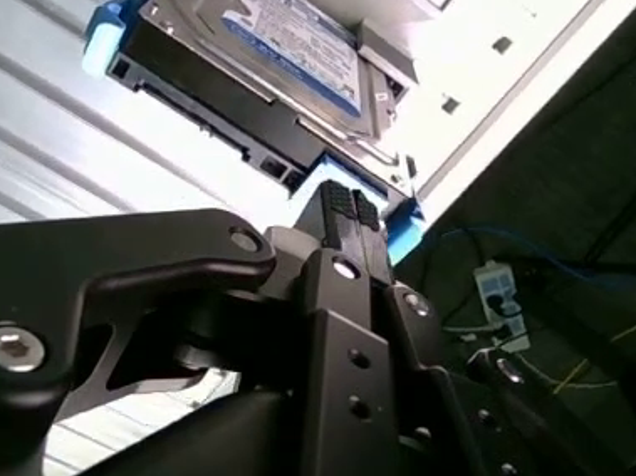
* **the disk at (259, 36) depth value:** 24 centimetres
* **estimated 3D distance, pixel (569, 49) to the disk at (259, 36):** 19 centimetres
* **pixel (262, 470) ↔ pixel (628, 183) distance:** 137 centimetres
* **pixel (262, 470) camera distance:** 8 centimetres
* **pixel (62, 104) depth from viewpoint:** 37 centimetres
